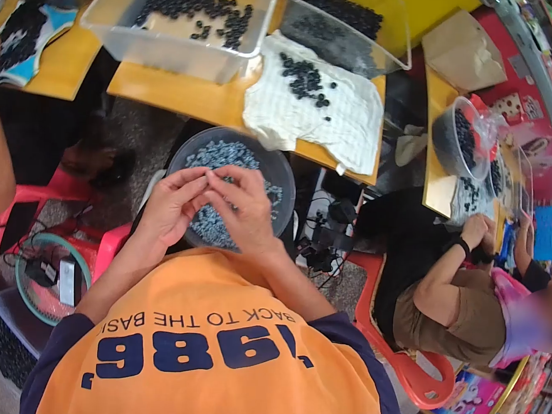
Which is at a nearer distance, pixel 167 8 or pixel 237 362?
pixel 237 362

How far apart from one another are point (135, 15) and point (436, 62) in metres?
0.874

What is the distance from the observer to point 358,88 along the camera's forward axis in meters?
0.547

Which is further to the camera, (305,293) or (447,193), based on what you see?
(447,193)

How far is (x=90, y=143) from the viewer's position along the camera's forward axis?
2.423 feet

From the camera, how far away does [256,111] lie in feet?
1.518

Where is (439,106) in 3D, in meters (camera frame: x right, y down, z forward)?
(0.514, -0.296, 0.629)

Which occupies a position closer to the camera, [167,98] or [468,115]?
[167,98]

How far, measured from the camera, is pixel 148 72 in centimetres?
39.2

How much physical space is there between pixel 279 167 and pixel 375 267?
1.828 ft

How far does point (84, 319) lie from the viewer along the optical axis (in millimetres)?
249

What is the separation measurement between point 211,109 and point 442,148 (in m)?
0.587

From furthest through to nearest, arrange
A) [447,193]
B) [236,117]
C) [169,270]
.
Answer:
[447,193]
[236,117]
[169,270]

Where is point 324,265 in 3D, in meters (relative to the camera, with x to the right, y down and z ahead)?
(0.161, 0.192, 0.817)

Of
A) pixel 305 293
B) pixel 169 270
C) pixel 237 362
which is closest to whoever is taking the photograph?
pixel 237 362

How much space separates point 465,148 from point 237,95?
2.253ft

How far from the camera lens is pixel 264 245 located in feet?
1.174

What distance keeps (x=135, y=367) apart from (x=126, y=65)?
1.610ft

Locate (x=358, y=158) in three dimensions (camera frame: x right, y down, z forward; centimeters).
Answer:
(18.3, -10.4, 53.6)

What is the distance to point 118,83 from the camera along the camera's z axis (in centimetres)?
37.1

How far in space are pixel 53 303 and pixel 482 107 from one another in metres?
1.502

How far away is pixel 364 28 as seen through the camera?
555 millimetres

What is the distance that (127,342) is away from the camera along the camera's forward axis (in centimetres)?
19.4
